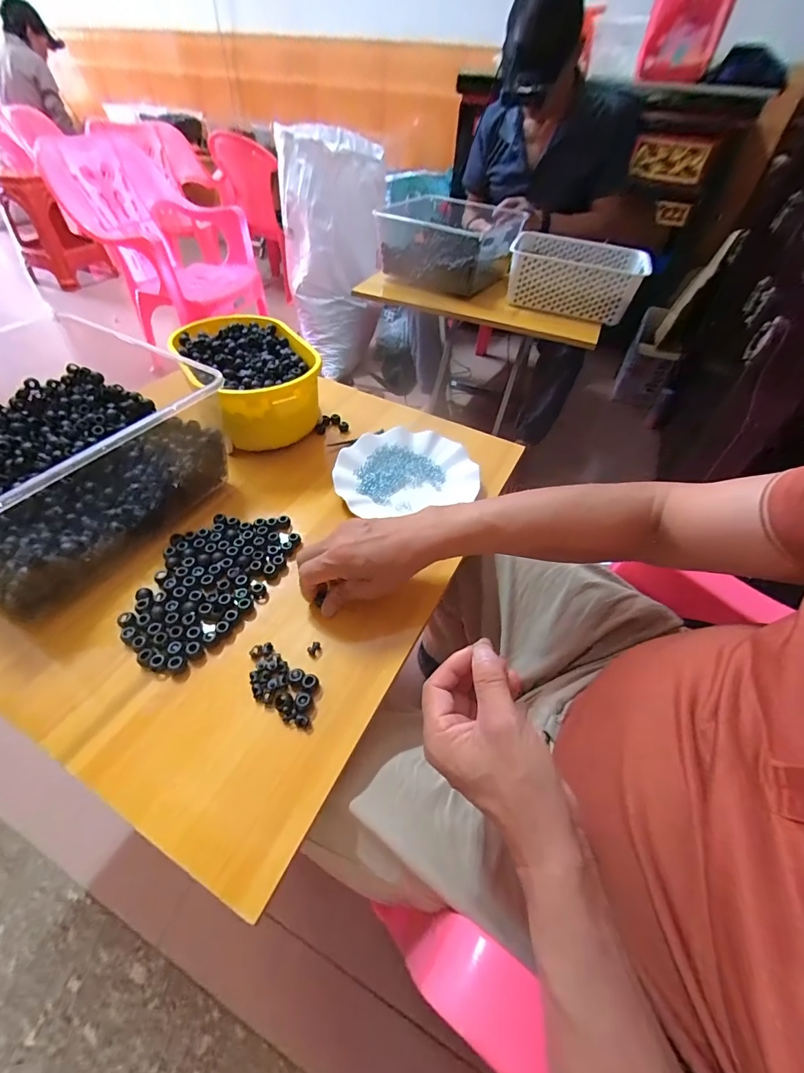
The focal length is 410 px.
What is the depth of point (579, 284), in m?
0.971
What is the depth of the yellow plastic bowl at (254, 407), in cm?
59.5
